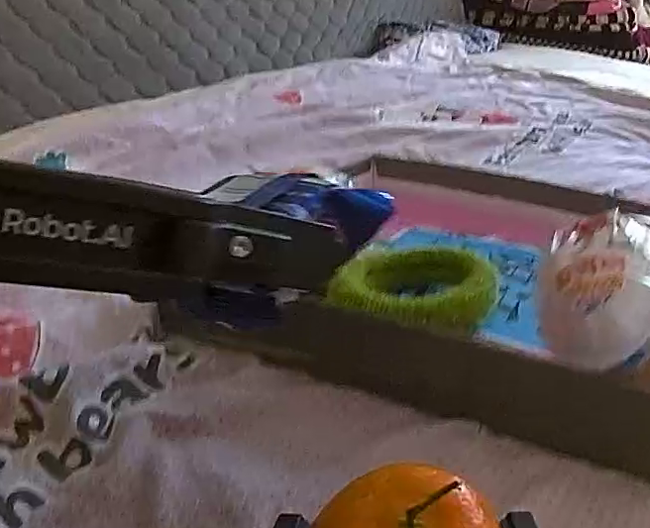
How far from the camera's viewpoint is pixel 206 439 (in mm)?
214

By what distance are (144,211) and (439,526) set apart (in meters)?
0.073

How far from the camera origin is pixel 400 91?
79.1 centimetres

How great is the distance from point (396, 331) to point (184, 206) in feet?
0.436

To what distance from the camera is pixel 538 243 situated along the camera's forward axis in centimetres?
37.5

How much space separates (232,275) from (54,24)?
813mm

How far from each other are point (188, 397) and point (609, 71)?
55.19 inches

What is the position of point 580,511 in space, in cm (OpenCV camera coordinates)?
(8.0, 7.7, 16.8)

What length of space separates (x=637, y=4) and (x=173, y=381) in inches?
89.27

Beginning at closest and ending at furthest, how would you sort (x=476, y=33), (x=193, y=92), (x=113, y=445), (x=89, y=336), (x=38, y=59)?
(x=113, y=445) → (x=89, y=336) → (x=38, y=59) → (x=193, y=92) → (x=476, y=33)

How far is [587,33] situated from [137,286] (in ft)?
6.610

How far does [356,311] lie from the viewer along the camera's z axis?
232mm

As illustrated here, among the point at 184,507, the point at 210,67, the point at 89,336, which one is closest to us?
the point at 184,507

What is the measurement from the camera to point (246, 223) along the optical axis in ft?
0.491

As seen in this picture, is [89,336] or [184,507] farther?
[89,336]

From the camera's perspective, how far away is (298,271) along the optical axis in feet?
0.535

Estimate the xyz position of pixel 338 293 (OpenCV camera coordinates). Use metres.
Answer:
(0.006, 0.014, 0.279)

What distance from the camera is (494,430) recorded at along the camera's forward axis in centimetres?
21.3

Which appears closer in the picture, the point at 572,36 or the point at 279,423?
the point at 279,423

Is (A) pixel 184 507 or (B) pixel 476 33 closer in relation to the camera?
(A) pixel 184 507

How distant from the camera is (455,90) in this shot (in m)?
0.812

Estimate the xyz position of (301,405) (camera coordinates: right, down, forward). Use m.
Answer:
(-0.009, 0.054, 0.229)

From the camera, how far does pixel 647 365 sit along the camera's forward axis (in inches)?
7.81
